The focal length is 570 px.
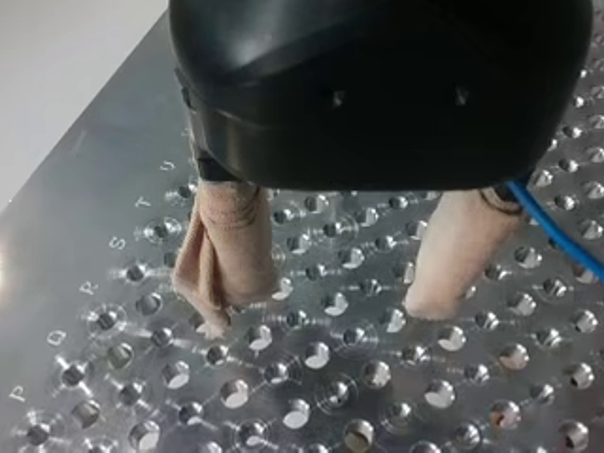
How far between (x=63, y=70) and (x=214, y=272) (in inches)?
7.08

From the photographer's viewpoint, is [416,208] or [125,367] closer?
[125,367]

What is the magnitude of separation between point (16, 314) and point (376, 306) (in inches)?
4.82

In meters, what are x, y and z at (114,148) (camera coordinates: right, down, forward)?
(-0.078, -0.033, 0.243)

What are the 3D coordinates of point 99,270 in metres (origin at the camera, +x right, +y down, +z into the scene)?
(-0.072, 0.016, 0.207)

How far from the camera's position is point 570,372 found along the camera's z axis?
17.9 cm

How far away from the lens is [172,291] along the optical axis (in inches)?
7.91

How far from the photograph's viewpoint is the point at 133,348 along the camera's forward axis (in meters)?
0.189

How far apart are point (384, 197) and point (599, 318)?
87 mm

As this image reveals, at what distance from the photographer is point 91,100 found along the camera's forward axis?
10.22 inches

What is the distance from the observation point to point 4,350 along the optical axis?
18.9cm

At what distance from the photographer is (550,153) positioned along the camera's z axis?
9.25 inches

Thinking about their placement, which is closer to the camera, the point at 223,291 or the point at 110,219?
the point at 223,291

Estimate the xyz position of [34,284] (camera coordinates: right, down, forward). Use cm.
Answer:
(-9.4, 2.0, 20.4)

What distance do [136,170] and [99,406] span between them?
9.7cm

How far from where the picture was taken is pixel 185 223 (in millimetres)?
219

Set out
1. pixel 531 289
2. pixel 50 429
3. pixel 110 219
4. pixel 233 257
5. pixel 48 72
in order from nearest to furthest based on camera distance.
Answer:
pixel 233 257
pixel 50 429
pixel 531 289
pixel 110 219
pixel 48 72

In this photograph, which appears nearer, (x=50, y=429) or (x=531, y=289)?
(x=50, y=429)

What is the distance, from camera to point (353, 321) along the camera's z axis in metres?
0.192

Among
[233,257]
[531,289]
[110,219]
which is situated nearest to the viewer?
[233,257]

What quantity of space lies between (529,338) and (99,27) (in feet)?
0.817

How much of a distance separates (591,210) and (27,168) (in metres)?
0.224

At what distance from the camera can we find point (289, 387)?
17.9 centimetres
